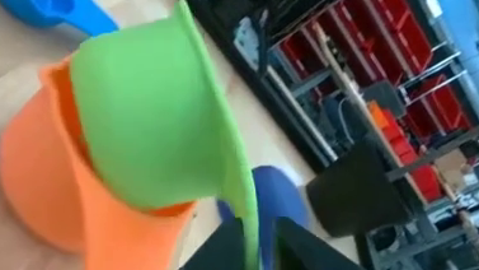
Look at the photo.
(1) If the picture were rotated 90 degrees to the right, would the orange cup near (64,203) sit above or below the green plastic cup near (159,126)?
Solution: Above.
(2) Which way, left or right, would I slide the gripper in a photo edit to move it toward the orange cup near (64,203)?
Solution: Left.
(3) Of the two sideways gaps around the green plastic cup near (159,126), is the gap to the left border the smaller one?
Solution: Yes.
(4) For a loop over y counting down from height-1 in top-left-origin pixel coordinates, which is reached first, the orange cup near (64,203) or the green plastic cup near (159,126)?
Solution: The orange cup.
